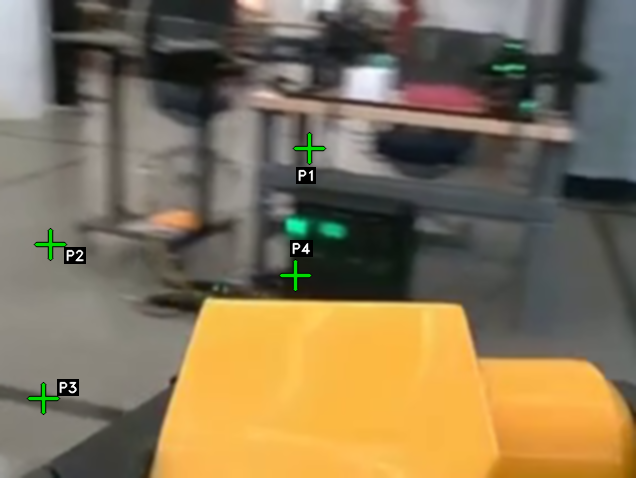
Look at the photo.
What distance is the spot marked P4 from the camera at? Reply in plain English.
That's 3.00 m.
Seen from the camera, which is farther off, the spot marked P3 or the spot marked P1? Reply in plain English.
The spot marked P1 is the more distant one.
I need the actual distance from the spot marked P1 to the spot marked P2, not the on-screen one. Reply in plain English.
Looks like 1.40 m.
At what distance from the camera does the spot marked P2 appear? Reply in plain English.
3.64 m, roughly.
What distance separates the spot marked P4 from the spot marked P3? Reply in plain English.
Around 1.11 m.
